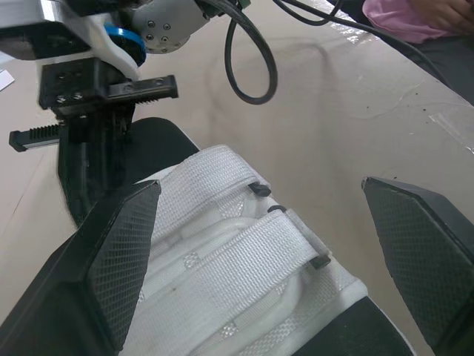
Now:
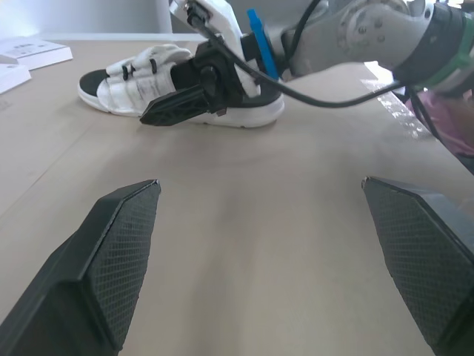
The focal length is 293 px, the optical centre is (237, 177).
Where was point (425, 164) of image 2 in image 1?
[365, 67]
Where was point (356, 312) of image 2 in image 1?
[314, 227]
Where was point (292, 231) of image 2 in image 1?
hidden
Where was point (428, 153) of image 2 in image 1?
[368, 56]
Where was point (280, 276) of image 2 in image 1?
hidden
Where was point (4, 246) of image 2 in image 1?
[1, 275]
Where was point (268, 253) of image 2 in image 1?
hidden
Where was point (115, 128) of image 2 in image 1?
hidden
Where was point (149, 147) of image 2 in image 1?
hidden
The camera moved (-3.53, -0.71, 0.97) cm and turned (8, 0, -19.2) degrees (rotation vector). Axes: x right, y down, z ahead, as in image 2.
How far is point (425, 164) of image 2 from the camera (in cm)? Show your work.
In image 1: (365, 67)
Lens distortion: small
With the camera's turn undone = (365, 67) rotated by (-8, 0, 19.2) degrees = (383, 157)
Shift in x = 383 - 425 = -42 px
Pixels from centre = 383 - 237 = 146 px
Depth = (focal length * move right - pixels from centre * move ahead) / shift = (293 * (-3.53) - 146 * 0.97) / (-42) = (-1034.29 - 141.62) / (-42) = -1175.91 / (-42) = 28.0 cm
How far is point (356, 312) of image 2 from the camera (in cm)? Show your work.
In image 1: (314, 227)
Lens distortion: small
With the camera's turn undone = (314, 227) rotated by (-8, 0, 19.2) degrees = (289, 294)
Shift in x = 289 - 356 = -67 px
Pixels from centre = 289 - 237 = 52 px
Depth = (focal length * move right - pixels from centre * move ahead) / shift = (293 * (-3.53) - 52 * 0.97) / (-67) = (-1034.29 - 50.44) / (-67) = -1084.73 / (-67) = 16.2 cm
